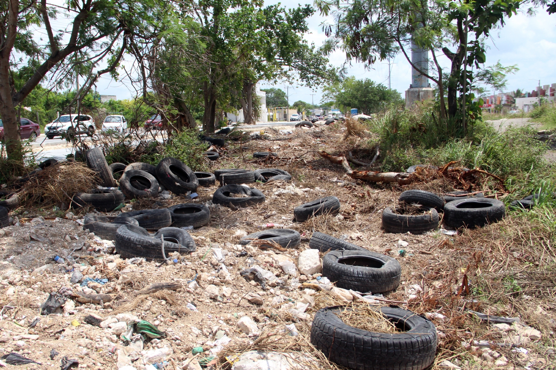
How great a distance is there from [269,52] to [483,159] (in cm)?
1105

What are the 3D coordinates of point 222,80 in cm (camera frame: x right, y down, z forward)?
(-248, -472, 1672)

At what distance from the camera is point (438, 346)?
9.48 feet

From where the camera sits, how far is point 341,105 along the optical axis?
49812mm

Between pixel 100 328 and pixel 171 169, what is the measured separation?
6354 millimetres

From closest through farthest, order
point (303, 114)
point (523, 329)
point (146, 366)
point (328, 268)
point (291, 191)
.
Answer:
point (146, 366) < point (523, 329) < point (328, 268) < point (291, 191) < point (303, 114)

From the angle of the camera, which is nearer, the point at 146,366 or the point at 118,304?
the point at 146,366

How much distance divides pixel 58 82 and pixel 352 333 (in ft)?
31.7

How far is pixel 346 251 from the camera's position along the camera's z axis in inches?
174

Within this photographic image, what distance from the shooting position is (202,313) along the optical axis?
333 centimetres

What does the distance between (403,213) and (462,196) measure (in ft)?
4.38

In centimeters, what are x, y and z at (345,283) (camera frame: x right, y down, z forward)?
(71, 104, 390)

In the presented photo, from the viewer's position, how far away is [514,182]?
697 centimetres

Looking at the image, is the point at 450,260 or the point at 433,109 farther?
the point at 433,109

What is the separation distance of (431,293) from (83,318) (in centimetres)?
314

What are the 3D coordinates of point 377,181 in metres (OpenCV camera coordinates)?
(2.30, -0.08, 8.59)

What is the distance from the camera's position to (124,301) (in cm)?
337

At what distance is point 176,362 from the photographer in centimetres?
263

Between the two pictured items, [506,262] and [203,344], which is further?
[506,262]

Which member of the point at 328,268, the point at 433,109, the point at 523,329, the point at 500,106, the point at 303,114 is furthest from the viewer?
the point at 303,114

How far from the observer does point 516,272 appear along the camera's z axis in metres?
3.89

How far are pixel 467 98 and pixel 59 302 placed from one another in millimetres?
10391

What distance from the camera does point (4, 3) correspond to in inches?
338
